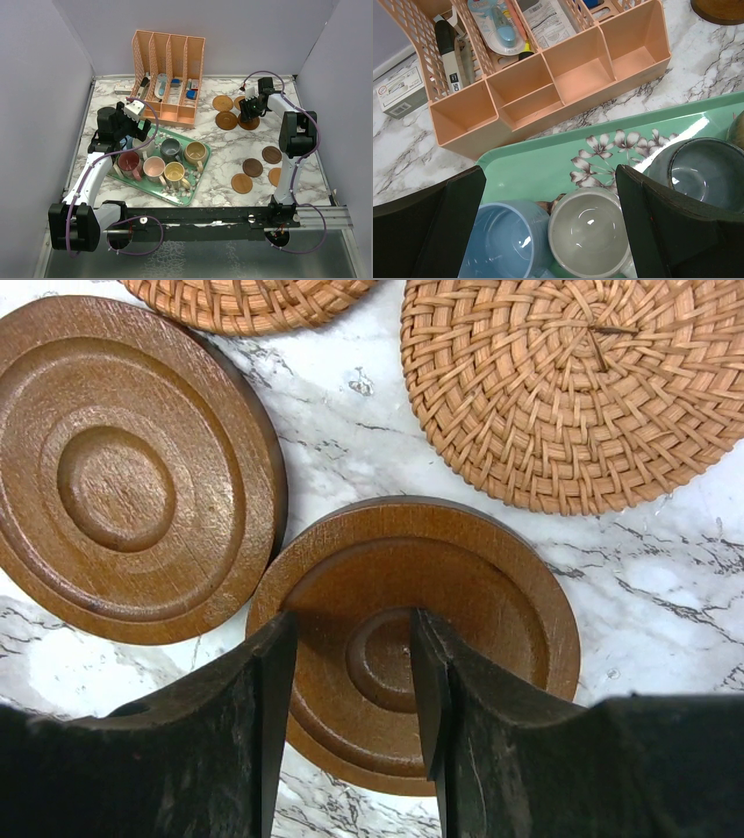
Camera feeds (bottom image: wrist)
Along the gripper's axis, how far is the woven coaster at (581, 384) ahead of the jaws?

around 0.032 meters

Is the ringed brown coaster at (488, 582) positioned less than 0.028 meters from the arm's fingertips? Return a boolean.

false

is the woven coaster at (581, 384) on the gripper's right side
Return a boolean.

true

